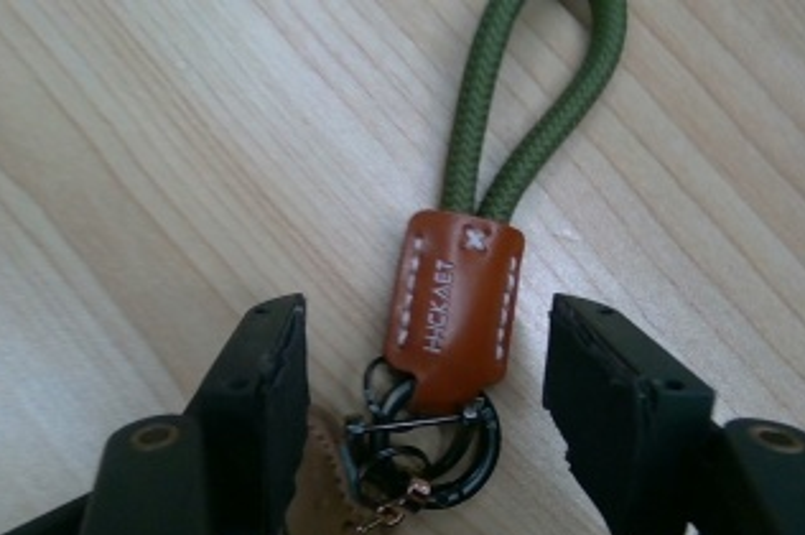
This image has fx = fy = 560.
To move the tan leather charm onto the spot of the brown leather tag @ [452, 273] by the shortest path, which way does it go in the image, right or left?
Answer:
right
Moving a pointer rightward across the image, is the brown leather tag @ [452, 273] reached after the tan leather charm?
Answer:
yes
Which of the brown leather tag @ [452, 273] or the tan leather charm would a wiper moving downward from the image's top border reach sooner?
Answer:
the brown leather tag
